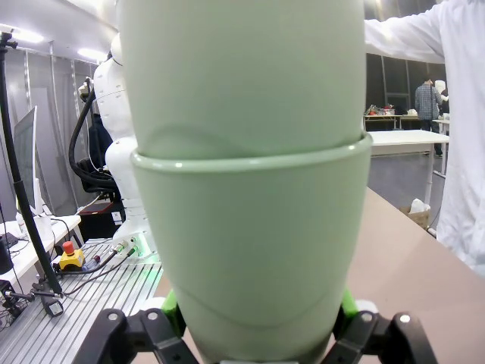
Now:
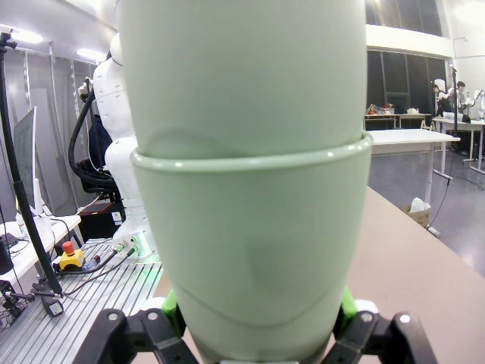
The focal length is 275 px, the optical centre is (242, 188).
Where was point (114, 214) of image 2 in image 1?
[113, 214]
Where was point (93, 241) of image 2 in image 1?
[93, 241]
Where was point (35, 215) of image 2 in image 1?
[35, 215]
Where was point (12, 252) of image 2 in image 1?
[12, 252]
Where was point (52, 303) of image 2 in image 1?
[52, 303]
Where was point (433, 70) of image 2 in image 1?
[433, 71]
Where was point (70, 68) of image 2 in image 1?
[70, 68]
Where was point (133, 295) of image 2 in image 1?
[133, 295]
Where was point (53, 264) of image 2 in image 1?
[53, 264]
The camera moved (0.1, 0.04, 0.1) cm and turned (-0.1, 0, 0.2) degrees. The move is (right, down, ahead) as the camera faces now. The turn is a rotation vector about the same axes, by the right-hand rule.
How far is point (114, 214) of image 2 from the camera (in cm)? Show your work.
In image 1: (113, 214)
Lens distortion: too large to triangulate
Depth ≈ 224.2 cm
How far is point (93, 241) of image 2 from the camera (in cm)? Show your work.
In image 1: (93, 241)
Lens distortion: too large to triangulate
Depth ≈ 100.4 cm
